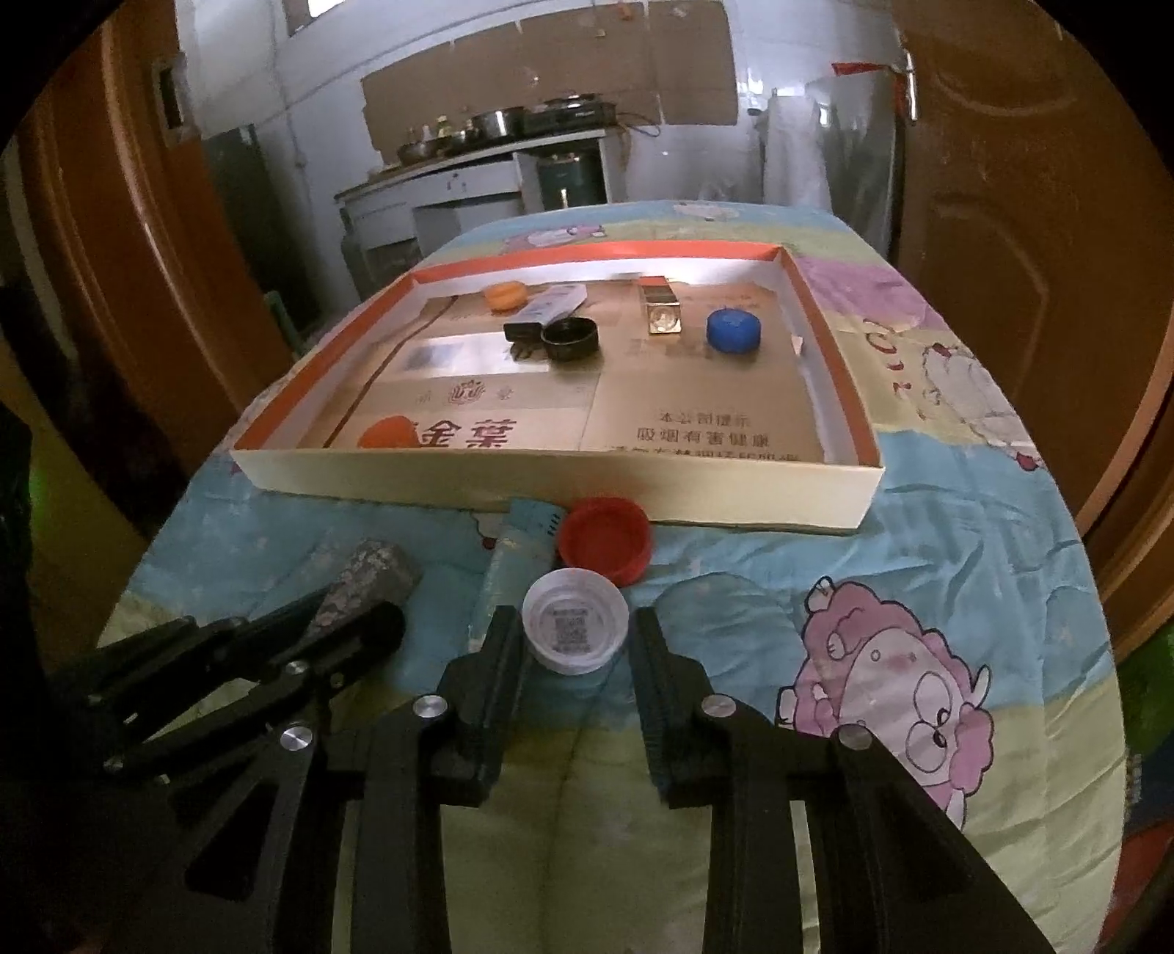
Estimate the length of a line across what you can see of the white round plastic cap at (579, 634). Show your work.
Physical size ≈ 3.1 cm
Edges: (563, 568), (590, 673)
Size in pixels = √((590 − 563)² + (673 − 568)²) = 108 px
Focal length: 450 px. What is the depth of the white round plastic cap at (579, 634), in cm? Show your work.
Depth = focal length × physical size ÷ size in pixels = 450 × 3.1 ÷ 108 = 12.9 cm
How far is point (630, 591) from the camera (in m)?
0.143
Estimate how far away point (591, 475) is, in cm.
14.8
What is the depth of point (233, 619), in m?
0.121
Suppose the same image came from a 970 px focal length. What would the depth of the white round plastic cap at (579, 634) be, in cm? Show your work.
Depth = focal length × physical size ÷ size in pixels = 970 × 3.1 ÷ 108 = 27.8 cm
